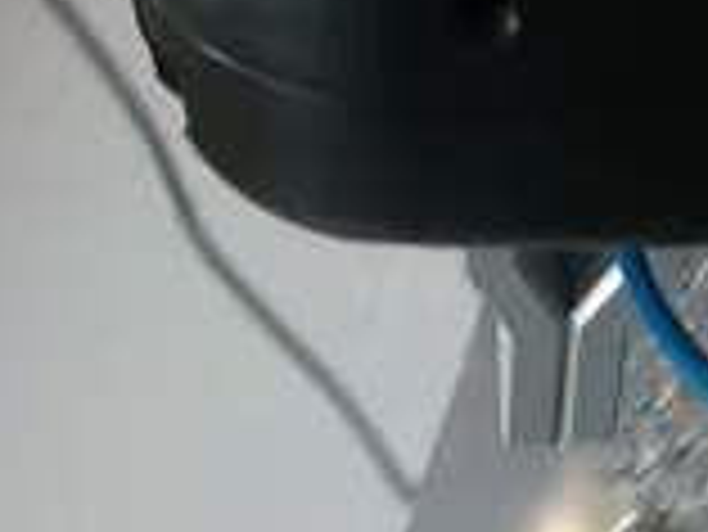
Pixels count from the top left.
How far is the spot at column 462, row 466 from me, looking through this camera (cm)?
The camera sees the spot at column 462, row 466 at a depth of 39.2 cm.
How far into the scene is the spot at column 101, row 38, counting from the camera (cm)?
Seen from the camera, the spot at column 101, row 38 lies at a depth of 53.6 cm.
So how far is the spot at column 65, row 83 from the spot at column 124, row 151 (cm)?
The distance separating the spot at column 65, row 83 and the spot at column 124, row 151 is roughly 4.7 cm.
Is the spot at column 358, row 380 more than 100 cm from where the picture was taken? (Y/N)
N
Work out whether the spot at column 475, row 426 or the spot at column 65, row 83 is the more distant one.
Between the spot at column 475, row 426 and the spot at column 65, row 83, the greater distance from the camera belongs to the spot at column 65, row 83.
